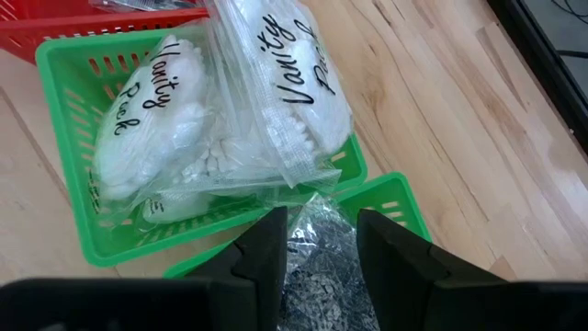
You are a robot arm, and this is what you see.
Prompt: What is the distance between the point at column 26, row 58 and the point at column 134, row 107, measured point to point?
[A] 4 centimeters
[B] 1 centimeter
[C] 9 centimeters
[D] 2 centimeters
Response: C

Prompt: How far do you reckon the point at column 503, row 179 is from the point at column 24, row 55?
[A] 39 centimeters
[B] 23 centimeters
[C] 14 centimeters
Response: A

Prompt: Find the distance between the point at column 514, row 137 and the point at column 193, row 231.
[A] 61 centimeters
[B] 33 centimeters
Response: B

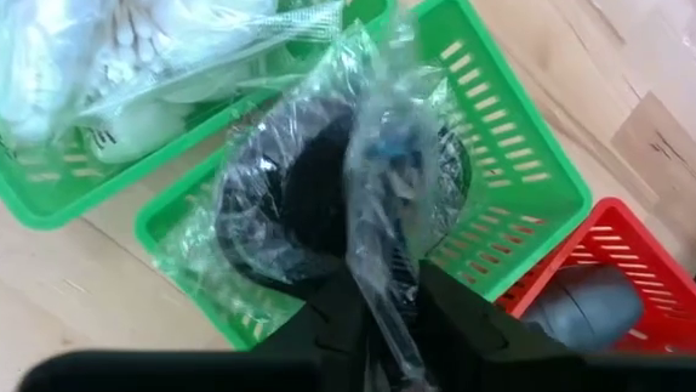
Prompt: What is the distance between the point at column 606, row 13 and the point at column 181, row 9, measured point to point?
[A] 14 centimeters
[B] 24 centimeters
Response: B

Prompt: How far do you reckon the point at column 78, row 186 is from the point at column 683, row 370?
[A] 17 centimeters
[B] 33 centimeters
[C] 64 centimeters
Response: A

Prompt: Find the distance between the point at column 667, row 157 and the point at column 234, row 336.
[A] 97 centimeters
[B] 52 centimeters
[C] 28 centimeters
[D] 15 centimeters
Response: C

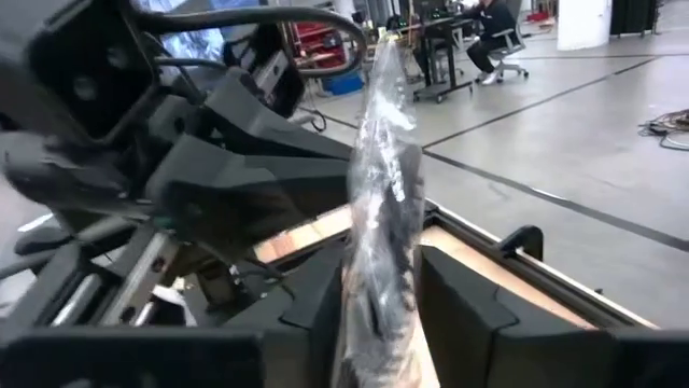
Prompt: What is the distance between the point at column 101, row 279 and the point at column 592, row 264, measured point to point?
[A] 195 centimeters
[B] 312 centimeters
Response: A

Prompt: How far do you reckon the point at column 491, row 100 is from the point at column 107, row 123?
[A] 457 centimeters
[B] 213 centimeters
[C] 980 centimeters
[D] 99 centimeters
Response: A

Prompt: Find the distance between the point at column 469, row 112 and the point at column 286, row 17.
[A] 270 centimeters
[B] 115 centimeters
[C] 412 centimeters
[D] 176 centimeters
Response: C

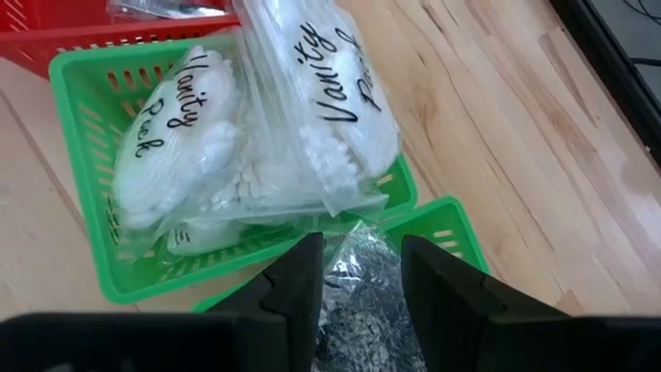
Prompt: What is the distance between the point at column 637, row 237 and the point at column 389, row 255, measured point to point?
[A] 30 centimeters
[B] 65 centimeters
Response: A

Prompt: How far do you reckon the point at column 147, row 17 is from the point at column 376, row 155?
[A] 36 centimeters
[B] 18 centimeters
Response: B

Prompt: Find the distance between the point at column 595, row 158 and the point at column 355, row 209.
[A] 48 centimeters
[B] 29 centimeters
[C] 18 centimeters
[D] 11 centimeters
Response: B

